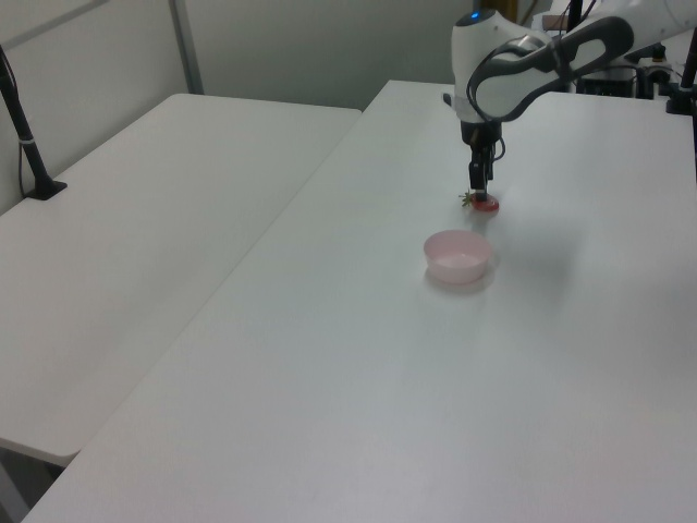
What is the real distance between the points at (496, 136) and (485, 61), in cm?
15.6
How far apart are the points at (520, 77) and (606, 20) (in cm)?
14.2
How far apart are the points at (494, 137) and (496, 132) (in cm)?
1.1
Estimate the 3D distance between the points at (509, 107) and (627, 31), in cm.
19.8
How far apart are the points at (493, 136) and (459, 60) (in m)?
0.164
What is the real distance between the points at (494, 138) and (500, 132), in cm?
1.9
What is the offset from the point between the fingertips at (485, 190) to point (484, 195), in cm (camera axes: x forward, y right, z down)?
-4.4, -1.1, 1.5
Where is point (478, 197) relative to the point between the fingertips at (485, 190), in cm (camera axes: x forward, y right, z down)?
-4.0, -2.1, 1.9
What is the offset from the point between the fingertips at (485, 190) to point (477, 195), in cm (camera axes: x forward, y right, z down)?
-4.2, -2.4, 1.5
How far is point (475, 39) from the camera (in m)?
1.094
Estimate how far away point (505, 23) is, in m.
1.092
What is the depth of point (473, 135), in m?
1.219
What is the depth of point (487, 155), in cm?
125.6
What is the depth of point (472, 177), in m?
1.243
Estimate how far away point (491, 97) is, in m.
1.035
